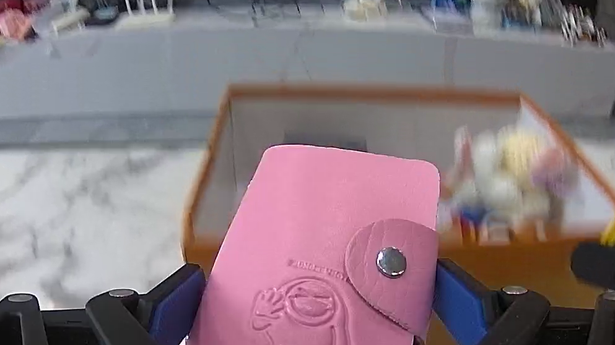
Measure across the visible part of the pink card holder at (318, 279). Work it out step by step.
True size ≈ 6.6 cm
Edges: (216, 257), (433, 289)
Size in pixels = sqrt((433 - 216)^2 + (289 - 257)^2) = 219 px
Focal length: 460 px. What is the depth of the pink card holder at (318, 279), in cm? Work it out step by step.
Distance from the camera = focal length * true size / size in pixels = 460 * 6.6 / 219 = 13.9 cm
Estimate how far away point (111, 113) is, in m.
1.50
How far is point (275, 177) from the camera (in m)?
0.16
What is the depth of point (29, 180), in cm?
47.4
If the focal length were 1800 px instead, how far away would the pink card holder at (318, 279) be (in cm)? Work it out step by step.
Distance from the camera = focal length * true size / size in pixels = 1800 * 6.6 / 219 = 54.2 cm
